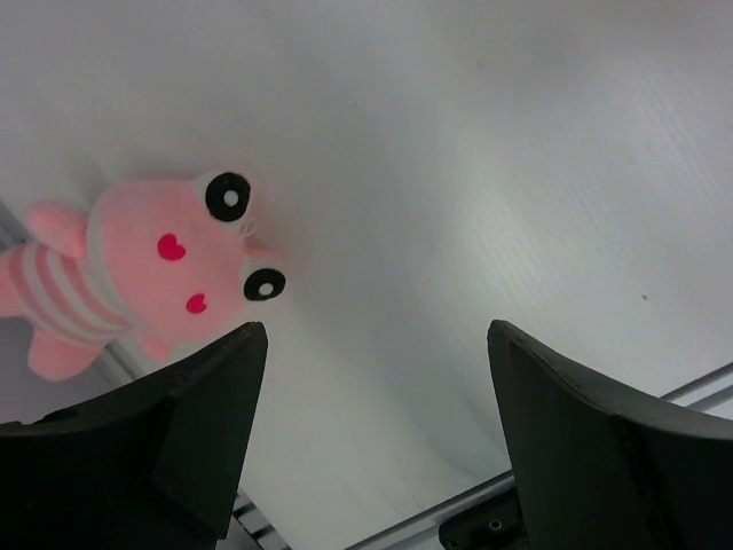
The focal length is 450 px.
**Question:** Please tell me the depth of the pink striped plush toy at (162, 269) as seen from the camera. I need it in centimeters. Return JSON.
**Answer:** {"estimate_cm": 25.6}

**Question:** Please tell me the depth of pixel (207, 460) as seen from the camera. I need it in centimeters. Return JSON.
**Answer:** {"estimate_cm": 9.9}

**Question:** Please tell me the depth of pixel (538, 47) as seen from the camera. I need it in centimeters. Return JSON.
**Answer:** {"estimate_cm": 27.9}

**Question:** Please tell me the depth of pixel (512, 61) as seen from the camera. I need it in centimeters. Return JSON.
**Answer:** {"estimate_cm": 28.3}

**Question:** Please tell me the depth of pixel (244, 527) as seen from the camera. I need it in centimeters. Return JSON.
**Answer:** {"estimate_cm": 43.2}

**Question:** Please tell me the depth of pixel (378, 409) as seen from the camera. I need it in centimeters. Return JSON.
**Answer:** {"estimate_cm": 36.0}

